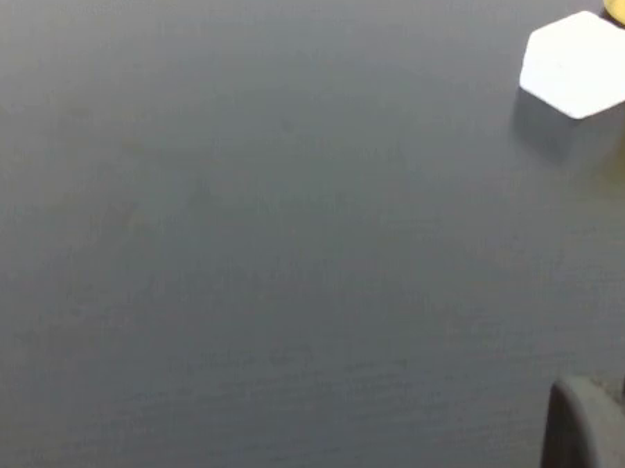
Q: Could you estimate how far point (282,158) is from the camera? Answer in cm. Return JSON.
A: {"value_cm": 33.9}
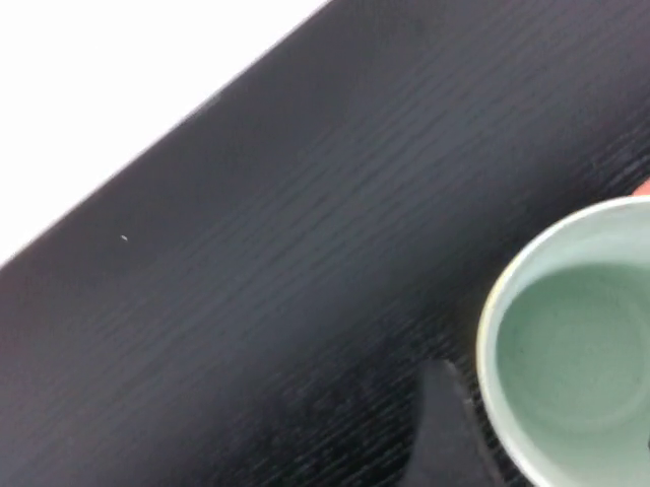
Q: Could you estimate how far point (109,346) is from the camera? Answer in cm. Return JSON.
A: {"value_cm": 30.6}
